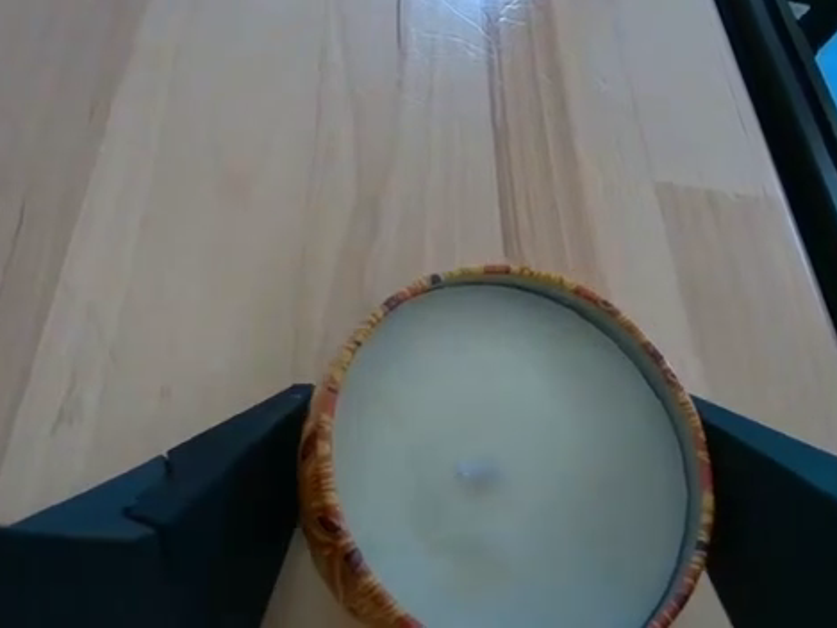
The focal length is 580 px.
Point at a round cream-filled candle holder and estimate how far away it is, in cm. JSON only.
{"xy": [505, 495], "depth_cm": 8.5}
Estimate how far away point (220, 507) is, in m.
0.07
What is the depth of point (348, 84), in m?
0.14
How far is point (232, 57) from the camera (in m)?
0.14
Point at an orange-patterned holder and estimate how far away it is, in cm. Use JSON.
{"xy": [363, 594], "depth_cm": 7.0}
